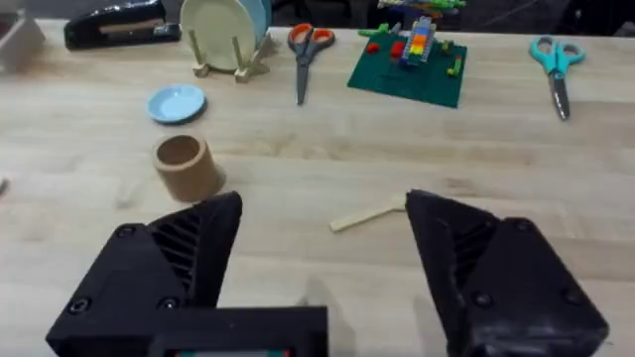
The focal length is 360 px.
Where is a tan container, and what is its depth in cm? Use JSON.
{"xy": [187, 168], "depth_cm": 37.3}
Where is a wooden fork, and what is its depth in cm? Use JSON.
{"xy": [369, 215], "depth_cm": 39.2}
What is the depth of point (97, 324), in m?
0.102
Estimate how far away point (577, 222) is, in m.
0.384
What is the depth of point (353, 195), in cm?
41.3
